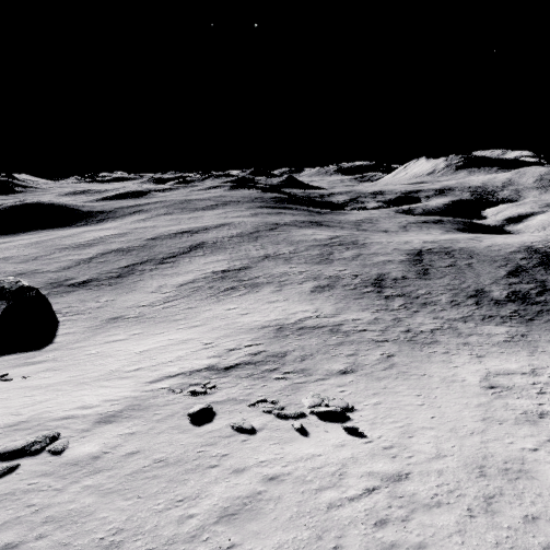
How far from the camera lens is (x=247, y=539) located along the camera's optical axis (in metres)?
8.13

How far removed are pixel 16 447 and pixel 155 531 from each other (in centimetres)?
734

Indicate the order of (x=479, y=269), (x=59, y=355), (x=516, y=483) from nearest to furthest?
1. (x=516, y=483)
2. (x=59, y=355)
3. (x=479, y=269)

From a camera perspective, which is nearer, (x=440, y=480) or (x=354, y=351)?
(x=440, y=480)

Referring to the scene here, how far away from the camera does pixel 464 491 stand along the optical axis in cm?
953

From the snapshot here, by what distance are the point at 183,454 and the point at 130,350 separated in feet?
55.1

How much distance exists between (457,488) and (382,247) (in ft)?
181

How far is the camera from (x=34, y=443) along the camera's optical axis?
12.8 metres

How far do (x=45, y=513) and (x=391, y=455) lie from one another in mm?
10556

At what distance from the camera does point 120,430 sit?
556 inches

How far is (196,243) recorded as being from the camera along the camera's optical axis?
76987 mm

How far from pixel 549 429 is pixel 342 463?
374 inches

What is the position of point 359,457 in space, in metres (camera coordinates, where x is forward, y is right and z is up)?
(11.52, 2.93, -6.34)

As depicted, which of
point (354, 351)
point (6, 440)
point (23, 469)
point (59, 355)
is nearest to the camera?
point (23, 469)

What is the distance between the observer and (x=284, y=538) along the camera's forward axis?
8111mm

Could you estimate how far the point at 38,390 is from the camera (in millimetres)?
19378

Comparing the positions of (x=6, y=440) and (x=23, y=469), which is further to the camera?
(x=6, y=440)

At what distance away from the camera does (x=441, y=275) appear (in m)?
46.7

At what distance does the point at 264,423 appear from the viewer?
14398 millimetres

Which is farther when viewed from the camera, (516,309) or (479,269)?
(479,269)

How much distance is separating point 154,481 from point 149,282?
47.3 m

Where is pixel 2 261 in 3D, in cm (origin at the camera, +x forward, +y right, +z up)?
(7682, -5673, 235)

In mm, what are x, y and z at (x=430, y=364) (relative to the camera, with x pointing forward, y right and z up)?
(21820, 10111, -5867)
